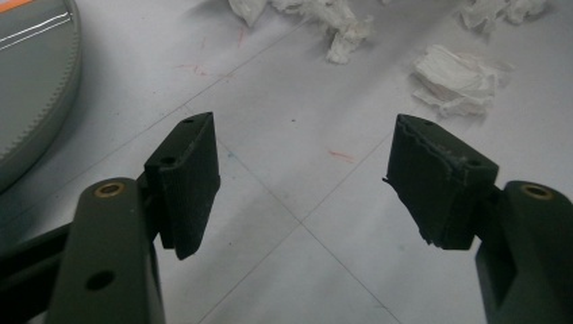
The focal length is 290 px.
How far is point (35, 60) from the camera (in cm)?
17.3
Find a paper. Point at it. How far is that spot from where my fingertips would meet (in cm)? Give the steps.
Where the fingertips would meet: pixel (299, 149), depth ≈ 10.8 cm
Paper: pixel (460, 77), depth ≈ 17.7 cm
Ahead = object depth - fingertip depth = 17.7 - 10.8 = 6.9 cm
Right of the fingertips ≈ 10.0 cm
Down from the fingertips ≈ -4.7 cm
Total distance = √(ahead² + right² + down²) = √(6.9² + 10.0² + (-4.7)²) = 13.0 cm
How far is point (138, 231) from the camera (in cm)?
6.1
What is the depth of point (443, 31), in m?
0.197
